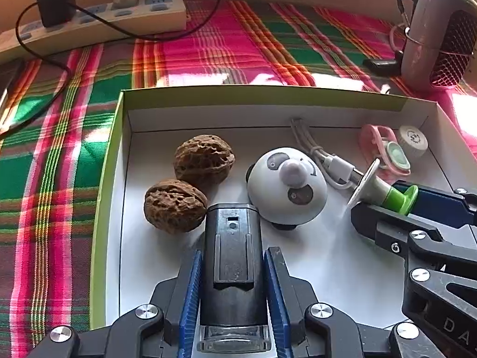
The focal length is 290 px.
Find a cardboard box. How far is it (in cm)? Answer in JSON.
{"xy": [351, 275], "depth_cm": 13.7}
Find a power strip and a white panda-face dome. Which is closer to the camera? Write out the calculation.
Power strip: at (155, 14), depth ≈ 26.3 cm
White panda-face dome: at (287, 187), depth ≈ 14.3 cm
Depths: 14.3 < 26.3
Answer: white panda-face dome
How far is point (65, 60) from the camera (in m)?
0.247
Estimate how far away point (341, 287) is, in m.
0.132
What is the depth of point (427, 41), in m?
0.213
